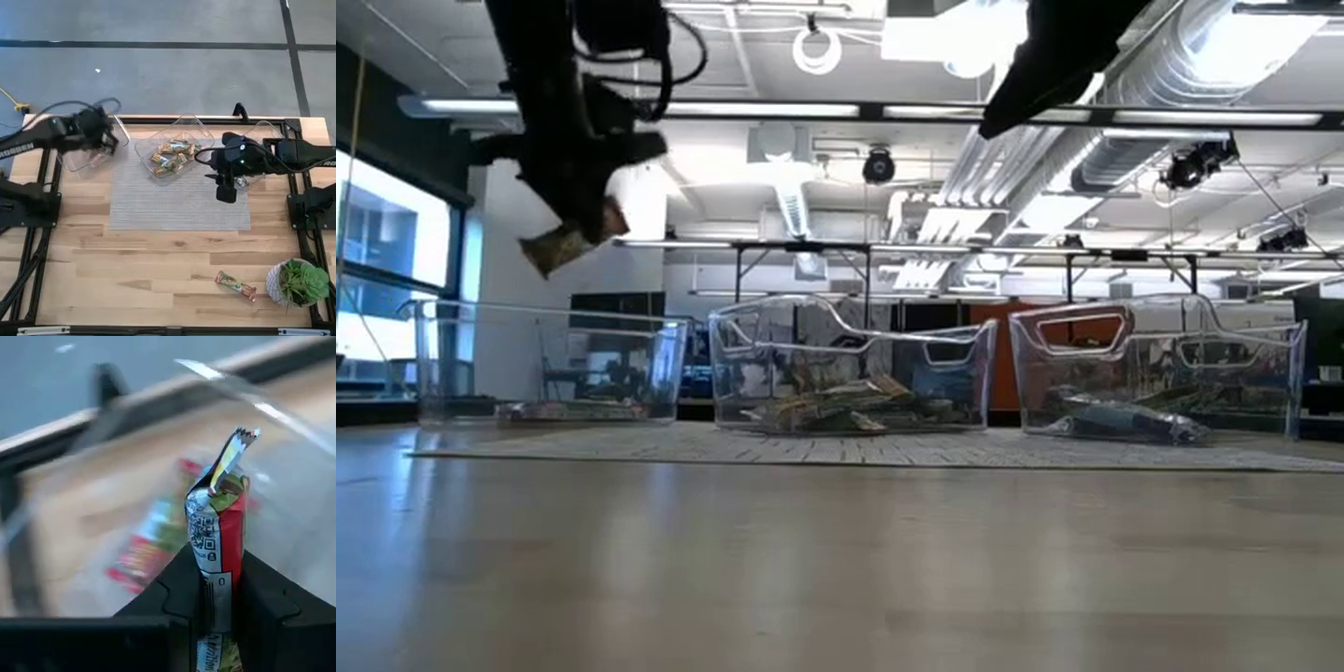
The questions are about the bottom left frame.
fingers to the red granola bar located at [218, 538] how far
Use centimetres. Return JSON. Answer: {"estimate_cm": 3.8}
